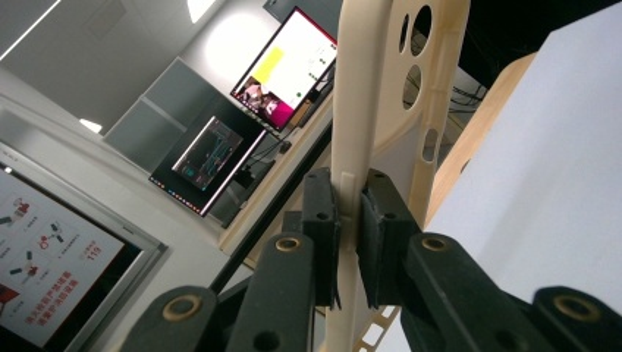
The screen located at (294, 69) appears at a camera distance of 1.78 m.
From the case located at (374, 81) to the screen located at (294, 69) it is 1.80 m.
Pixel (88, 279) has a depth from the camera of 1.22 m.
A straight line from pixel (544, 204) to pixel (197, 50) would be 4.59 m long.
